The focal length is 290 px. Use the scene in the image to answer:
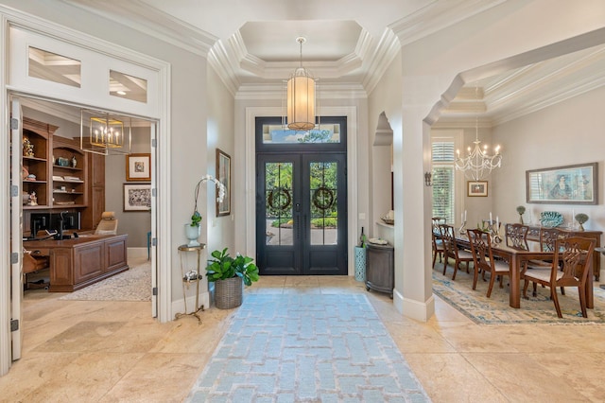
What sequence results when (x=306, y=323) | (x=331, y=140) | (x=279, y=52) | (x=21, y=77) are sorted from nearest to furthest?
(x=21, y=77) < (x=306, y=323) < (x=279, y=52) < (x=331, y=140)

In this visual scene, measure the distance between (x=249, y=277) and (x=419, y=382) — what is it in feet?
7.52

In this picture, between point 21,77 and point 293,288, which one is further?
point 293,288

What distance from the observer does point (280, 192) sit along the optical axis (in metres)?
5.19

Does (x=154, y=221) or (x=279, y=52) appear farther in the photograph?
(x=279, y=52)

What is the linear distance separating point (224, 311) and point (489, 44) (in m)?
4.14

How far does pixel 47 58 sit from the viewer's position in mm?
2596

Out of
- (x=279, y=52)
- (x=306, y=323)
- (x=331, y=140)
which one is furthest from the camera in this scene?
(x=331, y=140)

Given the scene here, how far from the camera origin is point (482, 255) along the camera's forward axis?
14.4 feet

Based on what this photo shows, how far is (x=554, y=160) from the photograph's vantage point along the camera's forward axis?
5.53m

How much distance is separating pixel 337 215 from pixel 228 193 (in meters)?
1.94

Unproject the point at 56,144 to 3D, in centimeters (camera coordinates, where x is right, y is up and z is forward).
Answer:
(-513, 119, 601)

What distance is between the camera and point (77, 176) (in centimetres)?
683

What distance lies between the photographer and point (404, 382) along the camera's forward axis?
2240 mm

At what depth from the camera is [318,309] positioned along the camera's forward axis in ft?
12.1

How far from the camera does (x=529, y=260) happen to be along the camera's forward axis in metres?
3.99

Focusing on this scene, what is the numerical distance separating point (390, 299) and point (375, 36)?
3.46 m

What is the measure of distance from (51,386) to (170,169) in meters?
2.14

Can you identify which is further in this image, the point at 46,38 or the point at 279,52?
the point at 279,52

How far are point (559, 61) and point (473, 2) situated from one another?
9.86 feet

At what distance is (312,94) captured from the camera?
377 centimetres

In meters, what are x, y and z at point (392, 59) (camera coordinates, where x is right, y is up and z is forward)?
(1.16, 1.83, 3.71)

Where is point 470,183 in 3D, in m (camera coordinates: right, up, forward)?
(4.10, 0.45, 7.06)
